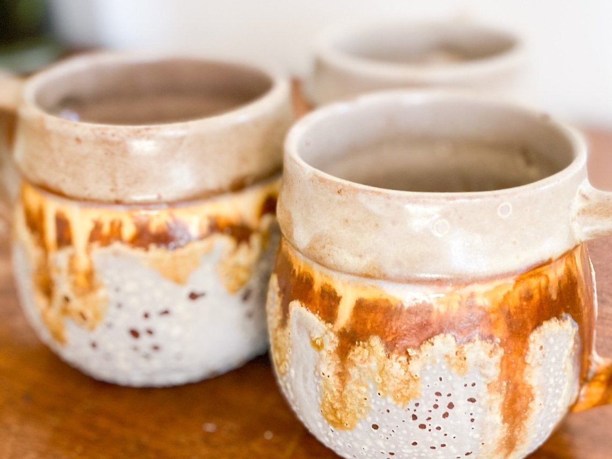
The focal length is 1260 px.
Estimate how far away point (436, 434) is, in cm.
31.9
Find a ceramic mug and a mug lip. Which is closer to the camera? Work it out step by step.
Ceramic mug: at (462, 283), depth ≈ 30.9 cm
Mug lip: at (425, 99), depth ≈ 37.5 cm
Depths: 30.9 < 37.5
Closer to the camera: ceramic mug
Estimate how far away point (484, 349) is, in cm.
31.2
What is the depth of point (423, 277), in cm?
30.8
